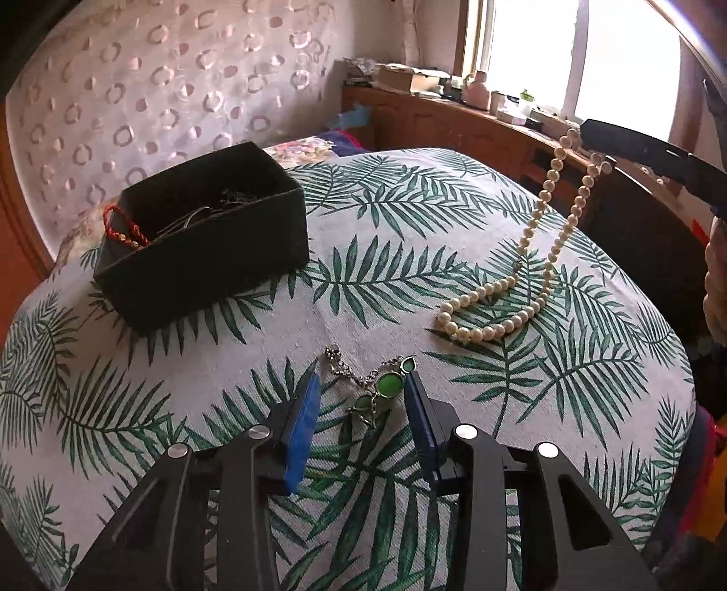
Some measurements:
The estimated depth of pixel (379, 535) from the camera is 3.4 in.
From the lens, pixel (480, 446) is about 2.6 in away.
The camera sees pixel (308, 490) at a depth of 3.8 in.
